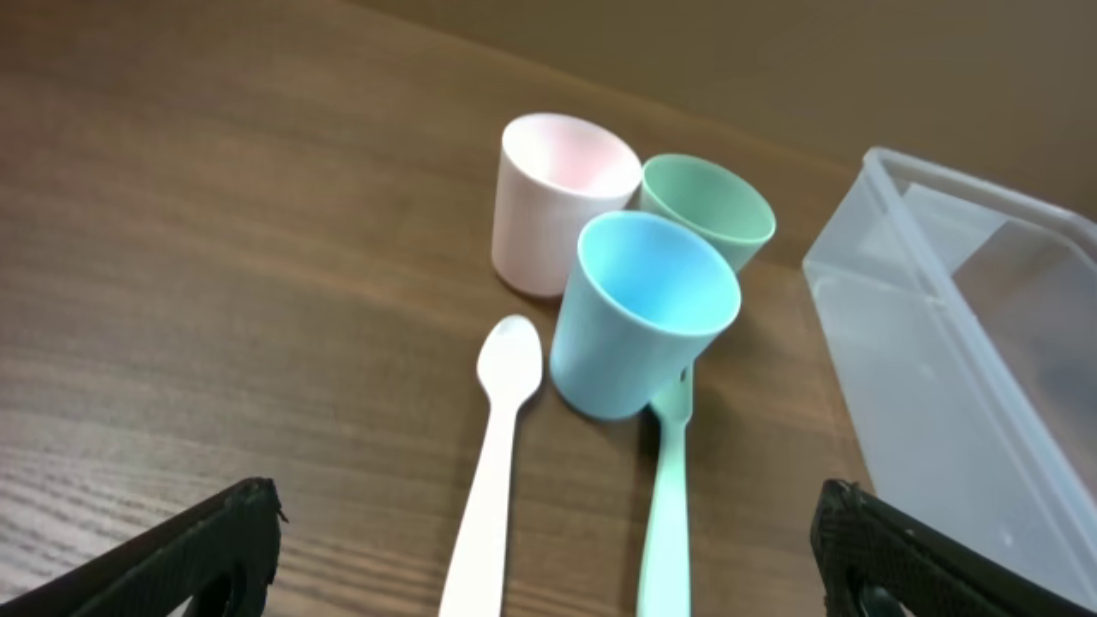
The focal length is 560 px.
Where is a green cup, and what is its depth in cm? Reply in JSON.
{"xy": [695, 194], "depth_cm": 32.8}
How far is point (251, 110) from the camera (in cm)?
37.9
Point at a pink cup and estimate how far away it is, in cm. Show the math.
Pixel: (569, 165)
Opposite edges: (496, 270), (593, 124)
Size in the image = √((593 - 496)² + (270 - 124)²) = 175 px
Physical size ≈ 9.9 cm
Distance from the camera = focal length · physical size / size in the image = 560 · 9.9 / 175 = 31.7 cm
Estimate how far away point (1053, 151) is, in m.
0.577
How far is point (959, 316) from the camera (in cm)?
26.7
